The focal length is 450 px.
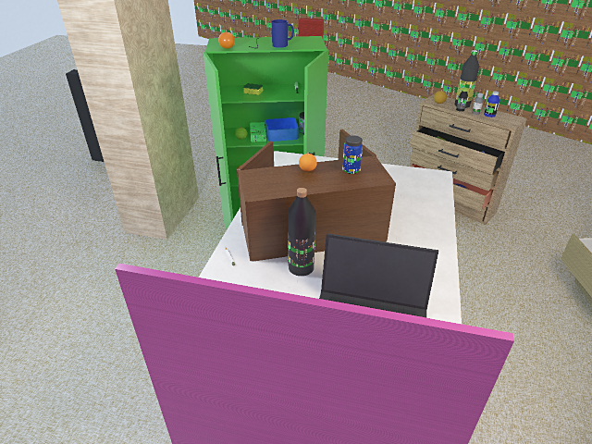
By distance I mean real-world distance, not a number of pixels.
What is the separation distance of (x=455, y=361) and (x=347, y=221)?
68.9 centimetres

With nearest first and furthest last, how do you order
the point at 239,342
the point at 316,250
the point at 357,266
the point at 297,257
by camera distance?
the point at 239,342 < the point at 357,266 < the point at 297,257 < the point at 316,250

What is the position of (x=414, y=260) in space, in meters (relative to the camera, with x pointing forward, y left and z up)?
(1.315, -0.347, -0.112)

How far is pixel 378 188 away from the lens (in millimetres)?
1489

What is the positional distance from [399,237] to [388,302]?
35.3cm

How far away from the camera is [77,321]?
217.6 cm

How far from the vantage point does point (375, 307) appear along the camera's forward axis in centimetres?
137.2

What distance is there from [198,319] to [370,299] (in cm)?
56.7

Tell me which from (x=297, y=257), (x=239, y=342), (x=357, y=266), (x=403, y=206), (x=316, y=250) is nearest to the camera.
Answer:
(x=239, y=342)

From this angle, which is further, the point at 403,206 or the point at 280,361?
the point at 403,206

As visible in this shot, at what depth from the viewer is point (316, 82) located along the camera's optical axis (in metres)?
2.168

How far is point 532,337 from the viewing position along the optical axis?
6.879 ft

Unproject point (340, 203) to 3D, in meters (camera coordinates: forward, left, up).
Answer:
(1.491, -0.149, 0.063)

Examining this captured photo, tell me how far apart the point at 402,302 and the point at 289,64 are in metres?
1.627

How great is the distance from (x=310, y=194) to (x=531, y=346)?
1.363 m

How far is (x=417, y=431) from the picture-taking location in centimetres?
112.4

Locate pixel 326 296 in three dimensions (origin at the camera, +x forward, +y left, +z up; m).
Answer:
(1.411, -0.097, -0.233)

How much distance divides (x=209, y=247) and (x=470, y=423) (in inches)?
72.47

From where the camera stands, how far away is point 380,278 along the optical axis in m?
1.363

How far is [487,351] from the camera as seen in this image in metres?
0.902

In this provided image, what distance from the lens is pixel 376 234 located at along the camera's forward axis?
5.278 feet

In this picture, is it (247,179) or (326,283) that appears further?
(247,179)

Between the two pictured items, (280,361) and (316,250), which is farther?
(316,250)
